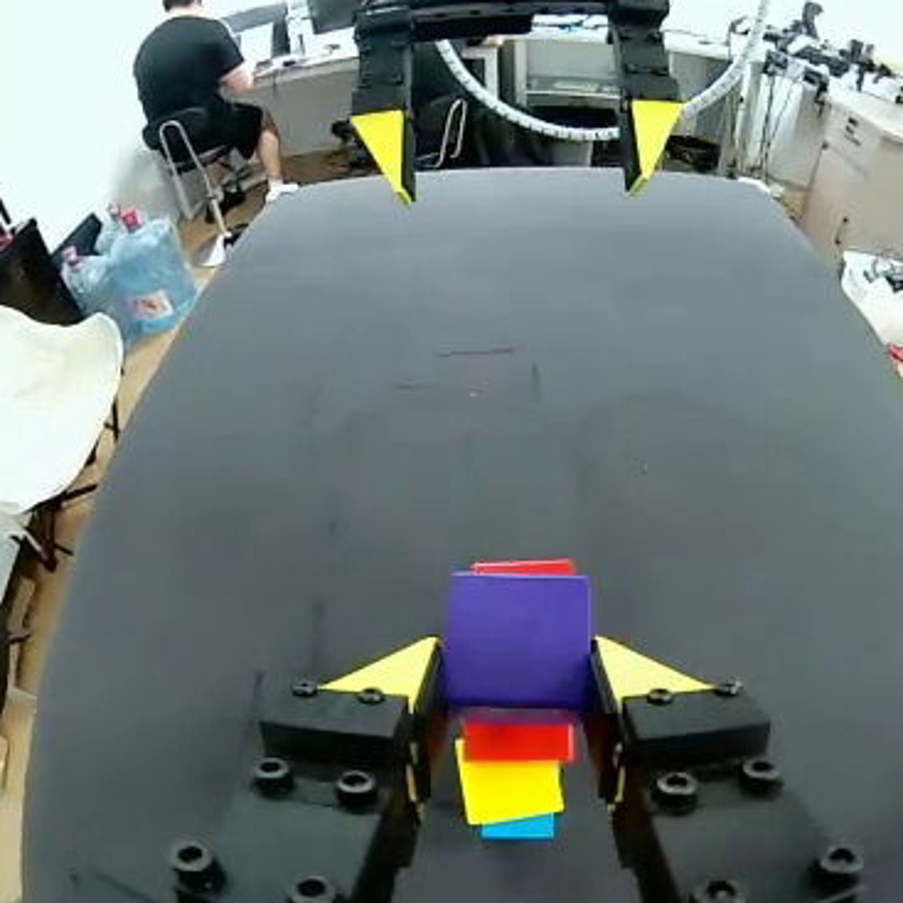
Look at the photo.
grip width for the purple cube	30 mm
